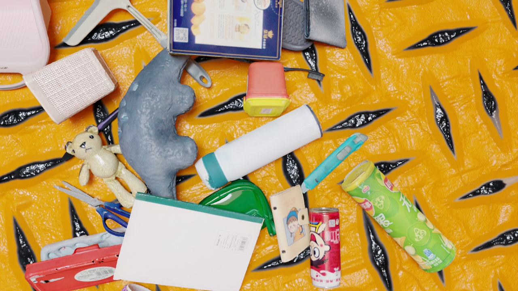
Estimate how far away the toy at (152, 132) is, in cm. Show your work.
Endpoints: (164, 48), (170, 197)
Actual size ≈ 25.3 cm
Apparent size = √((170 - 164)² + (197 - 48)²) = 149 px
Focal length ≈ 370 px
Depth = focal length × actual size / apparent size = 370 × 25.3 / 149 = 62.8 cm
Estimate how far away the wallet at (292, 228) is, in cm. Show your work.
Endpoints: (285, 189), (298, 254)
Actual size ≈ 11.7 cm
Apparent size = √((298 - 285)² + (254 - 189)²) = 66 px
Depth = focal length × actual size / apparent size = 370 × 11.7 / 66 = 65.6 cm
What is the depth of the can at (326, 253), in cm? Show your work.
Endpoints: (324, 207), (325, 288)
Actual size ≈ 14.4 cm
Apparent size = √((325 - 324)² + (288 - 207)²) = 81 px
Depth = focal length × actual size / apparent size = 370 × 14.4 / 81 = 65.8 cm
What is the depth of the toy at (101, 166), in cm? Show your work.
Endpoints: (80, 132), (130, 207)
Actual size ≈ 15.5 cm
Apparent size = √((130 - 80)² + (207 - 132)²) = 90 px
Depth = focal length × actual size / apparent size = 370 × 15.5 / 90 = 63.7 cm
